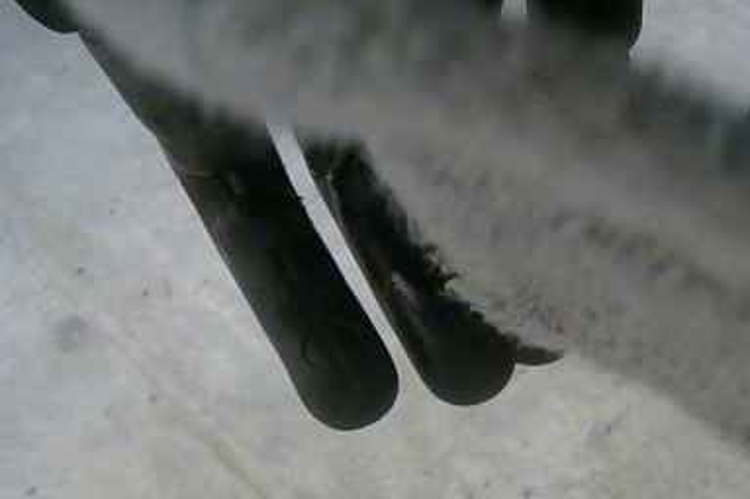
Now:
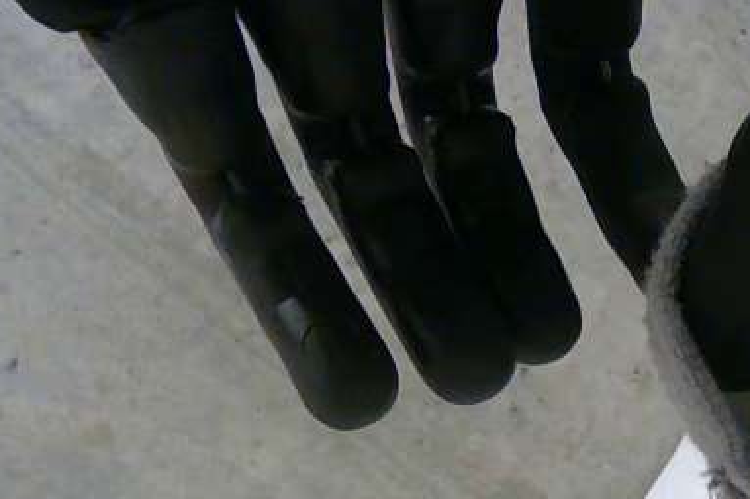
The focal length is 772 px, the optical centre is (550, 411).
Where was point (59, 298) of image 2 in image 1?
out of view
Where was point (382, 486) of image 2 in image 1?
out of view
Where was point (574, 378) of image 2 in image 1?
out of view
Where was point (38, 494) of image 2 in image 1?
out of view
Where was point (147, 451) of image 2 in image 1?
out of view
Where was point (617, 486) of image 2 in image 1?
out of view
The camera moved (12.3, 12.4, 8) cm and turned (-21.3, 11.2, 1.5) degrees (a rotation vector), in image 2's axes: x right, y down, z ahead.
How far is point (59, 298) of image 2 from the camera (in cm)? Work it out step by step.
In image 1: out of view, so can't triangulate
Depth by eye ≈ 61.2 cm
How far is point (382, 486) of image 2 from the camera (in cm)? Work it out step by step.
In image 1: out of view, so can't triangulate
Depth by eye ≈ 67.0 cm
